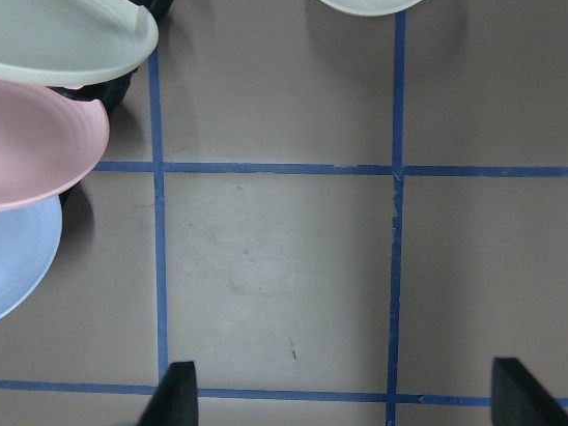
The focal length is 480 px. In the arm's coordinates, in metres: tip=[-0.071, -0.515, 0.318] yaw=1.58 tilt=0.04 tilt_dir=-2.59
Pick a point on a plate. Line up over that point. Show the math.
Plate: pixel (13, 243)
Spot straight below the gripper: (325, 229)
Gap right in the image ≈ -0.298 m
Gap up in the image ≈ -0.002 m
Image right, in the arm's axes = (cos(yaw), sin(yaw)) = (cos(1.58), sin(1.58)) = (-0.009, 1.000)
Image up, in the arm's axes = (-sin(yaw), cos(yaw)) = (-1.000, -0.009)
Move = gap right * image right + gap up * image up = -0.298 * (-0.009, 1.000) + (-0.002) * (-1.000, -0.009) = (0.005, -0.298) m
New position = tip + move = (-0.071, -0.515) + (0.005, -0.298) = (-0.066, -0.813) m
Distance to move = sqrt(0.005^2 + (-0.298)^2) = 0.298 m
Lined up already (within 0.02 m)? 0.298 >= 0.02, so no
